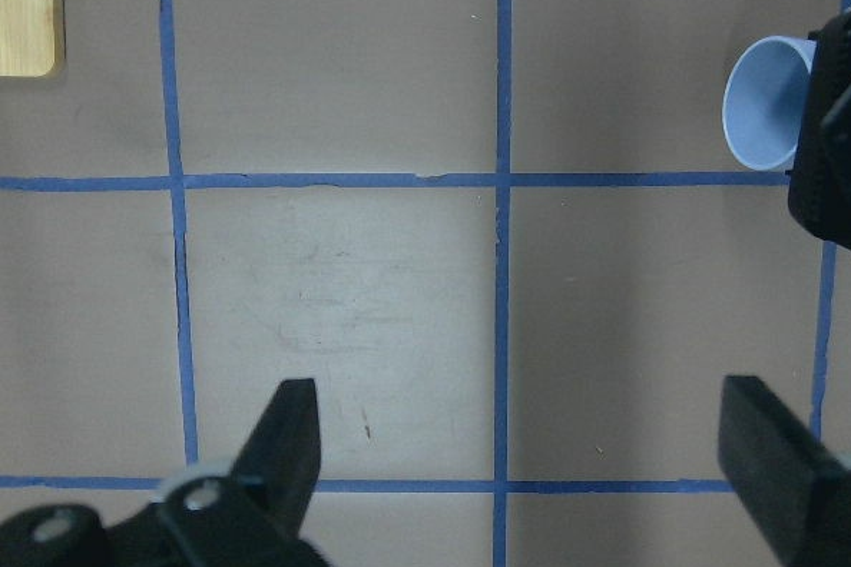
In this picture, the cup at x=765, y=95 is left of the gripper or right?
The cup at x=765, y=95? right.

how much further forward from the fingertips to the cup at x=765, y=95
The cup at x=765, y=95: 28.6 cm.

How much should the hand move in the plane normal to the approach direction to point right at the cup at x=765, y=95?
It's 16.8 cm to the right and 6.6 cm up.

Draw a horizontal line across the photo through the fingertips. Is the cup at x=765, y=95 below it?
No.

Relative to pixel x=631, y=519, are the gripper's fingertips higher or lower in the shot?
The gripper's fingertips are higher in the shot.

